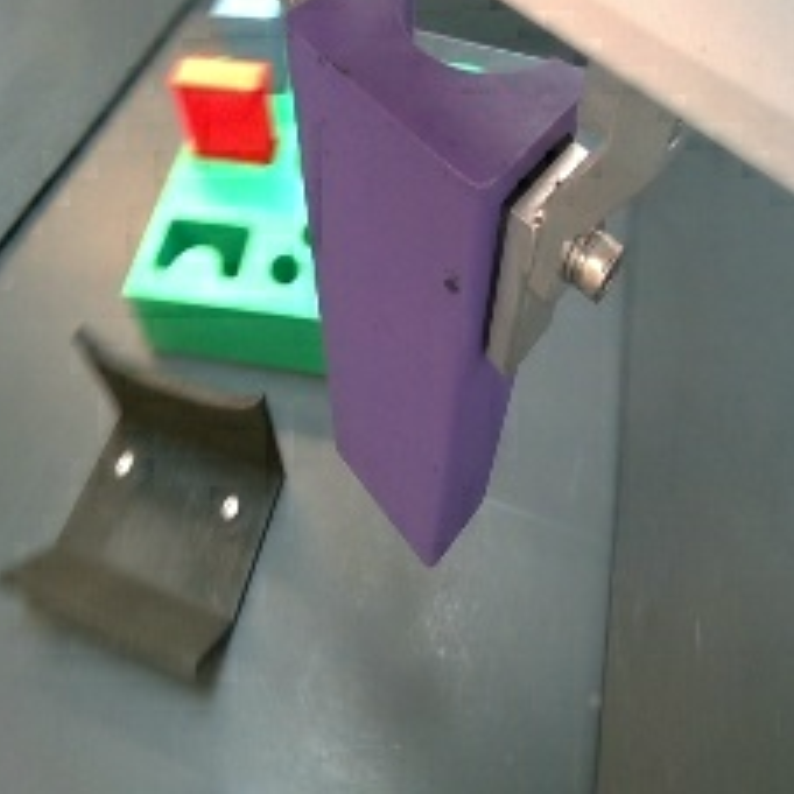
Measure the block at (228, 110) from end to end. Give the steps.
True size: about 6.6 cm
Endpoints: (180, 110), (271, 110)
Size in pixels = 271 - 180 = 91 px
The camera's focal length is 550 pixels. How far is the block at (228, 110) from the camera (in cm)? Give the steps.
Depth = focal length * true size / size in pixels = 550 * 6.6 / 91 = 39.9 cm
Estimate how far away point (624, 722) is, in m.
0.277
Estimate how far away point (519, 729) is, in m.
0.291
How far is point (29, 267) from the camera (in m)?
0.437
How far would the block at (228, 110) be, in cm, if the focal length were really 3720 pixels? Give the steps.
Depth = focal length * true size / size in pixels = 3720 * 6.6 / 91 = 269.8 cm
